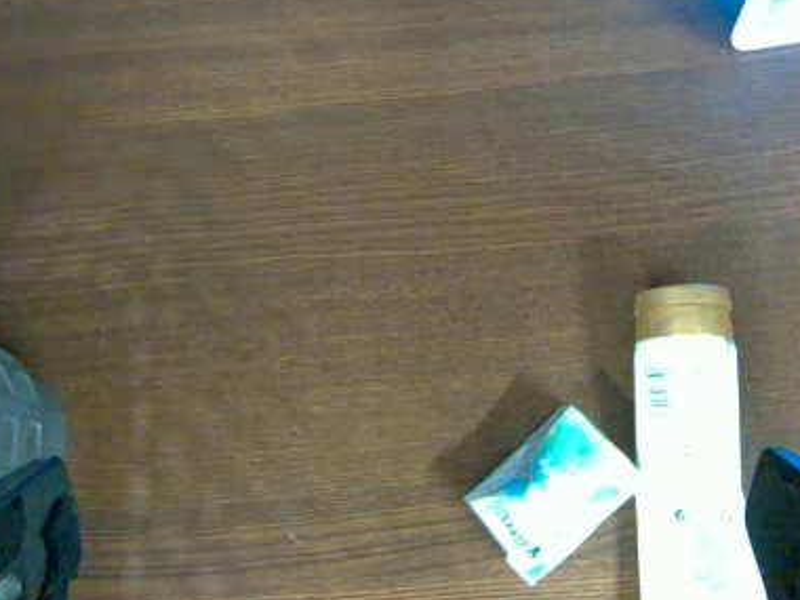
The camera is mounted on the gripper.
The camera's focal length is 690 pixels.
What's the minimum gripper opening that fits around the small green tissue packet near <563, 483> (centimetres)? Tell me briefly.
The small green tissue packet near <563, 483> is approximately 5.1 centimetres in width.
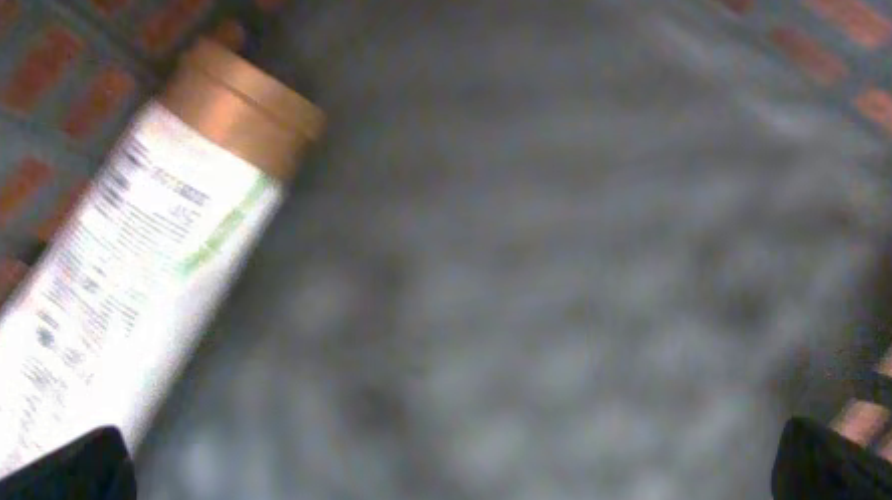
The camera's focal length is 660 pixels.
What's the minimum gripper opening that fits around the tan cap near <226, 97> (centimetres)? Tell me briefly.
The tan cap near <226, 97> is approximately 2.7 centimetres in width.
